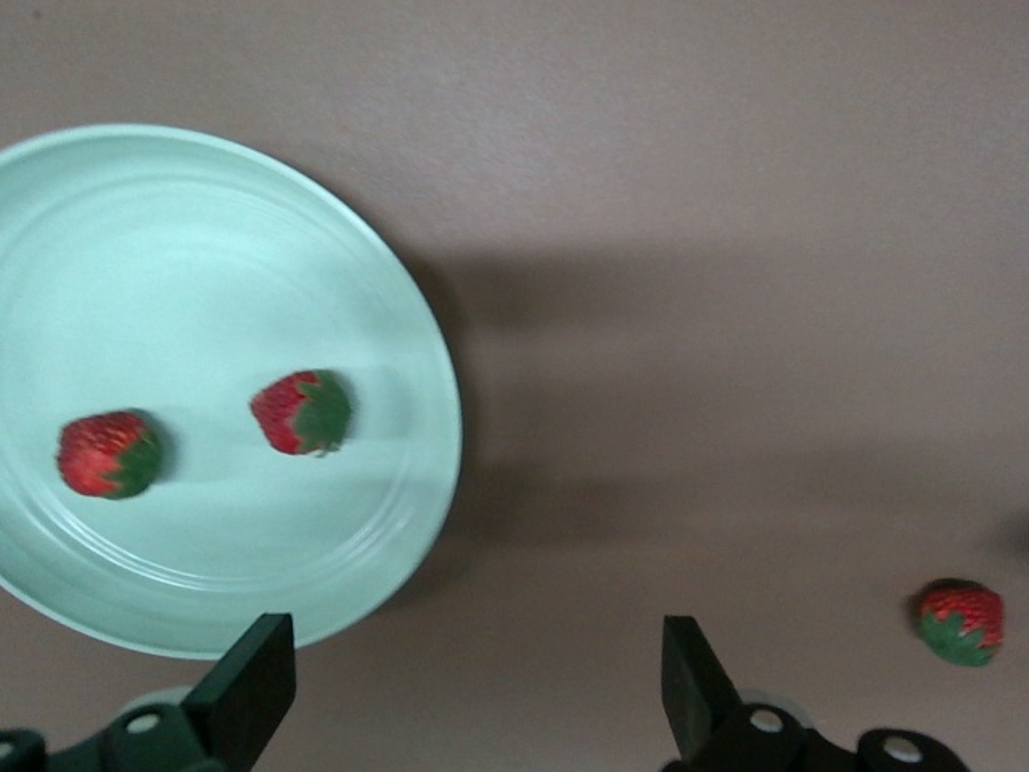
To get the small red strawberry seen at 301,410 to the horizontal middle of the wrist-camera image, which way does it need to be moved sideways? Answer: right
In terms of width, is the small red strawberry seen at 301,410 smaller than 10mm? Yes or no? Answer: no
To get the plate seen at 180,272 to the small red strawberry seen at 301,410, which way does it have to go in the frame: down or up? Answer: down
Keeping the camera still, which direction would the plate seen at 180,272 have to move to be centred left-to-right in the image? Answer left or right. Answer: right
